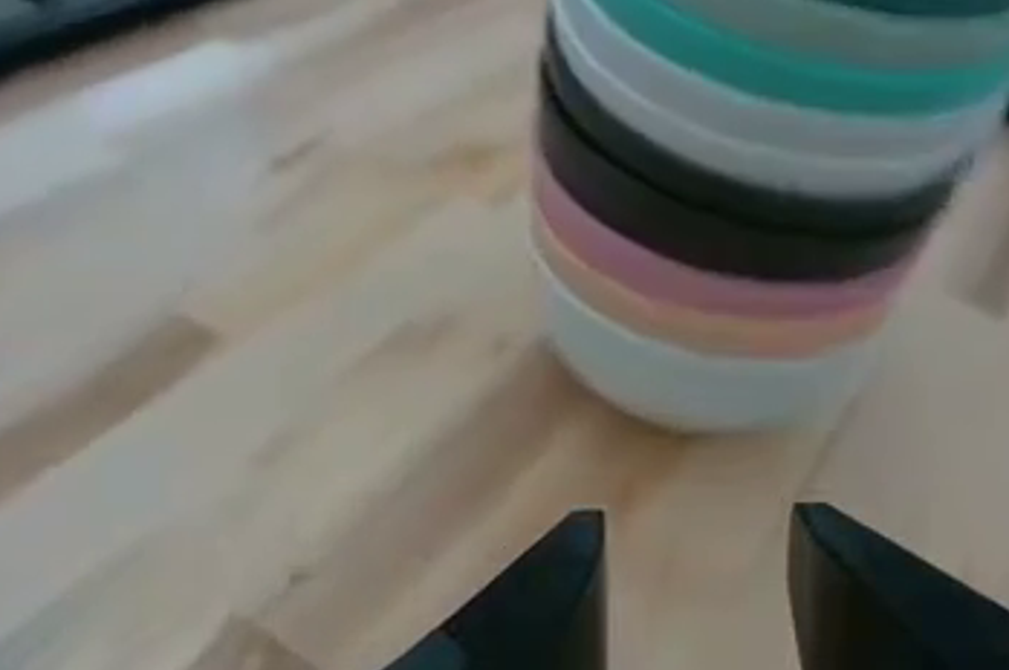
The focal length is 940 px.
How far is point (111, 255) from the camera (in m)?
0.402
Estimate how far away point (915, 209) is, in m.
0.285
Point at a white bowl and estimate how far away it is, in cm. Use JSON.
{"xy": [776, 145], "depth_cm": 25.3}
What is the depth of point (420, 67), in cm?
55.4
